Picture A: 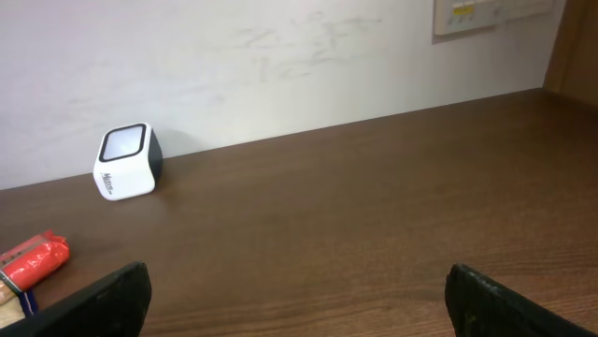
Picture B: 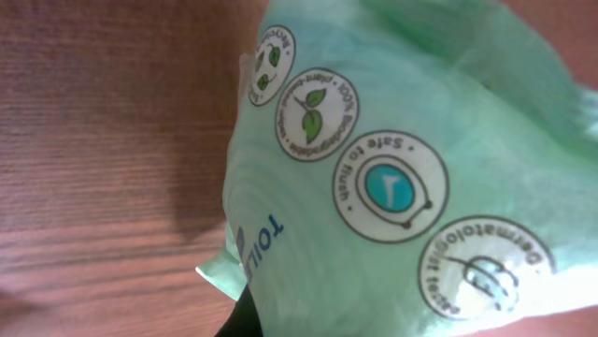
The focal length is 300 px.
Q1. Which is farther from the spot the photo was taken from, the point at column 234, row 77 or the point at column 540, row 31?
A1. Looks like the point at column 540, row 31.

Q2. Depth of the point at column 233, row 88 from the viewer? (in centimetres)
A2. 12.2 centimeters, roughly.

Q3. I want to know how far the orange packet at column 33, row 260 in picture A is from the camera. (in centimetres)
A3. 35.8 centimeters or so.

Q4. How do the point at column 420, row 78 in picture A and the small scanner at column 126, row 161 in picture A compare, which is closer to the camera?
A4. Should be the small scanner at column 126, row 161 in picture A.

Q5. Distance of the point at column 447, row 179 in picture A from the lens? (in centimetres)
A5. Approximately 40.2 centimeters.

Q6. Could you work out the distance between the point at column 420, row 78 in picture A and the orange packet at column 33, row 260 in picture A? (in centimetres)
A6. Straight line: 66.3 centimeters.

